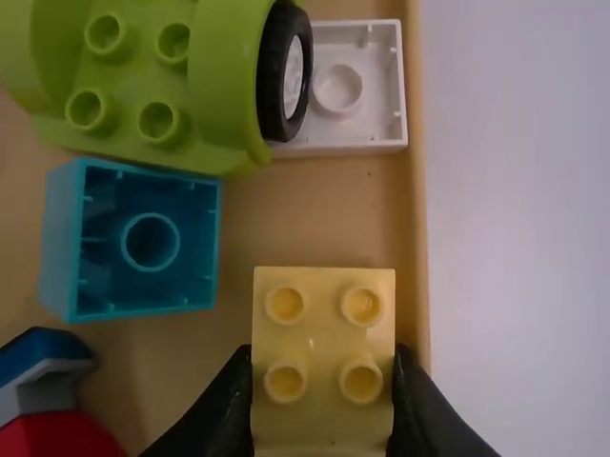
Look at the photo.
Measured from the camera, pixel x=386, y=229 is 10.1 centimetres away.
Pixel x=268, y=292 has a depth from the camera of 8.2 centimetres.
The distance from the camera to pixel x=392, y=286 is 8.5 centimetres.
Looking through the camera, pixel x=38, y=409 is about 8.6 centimetres away.
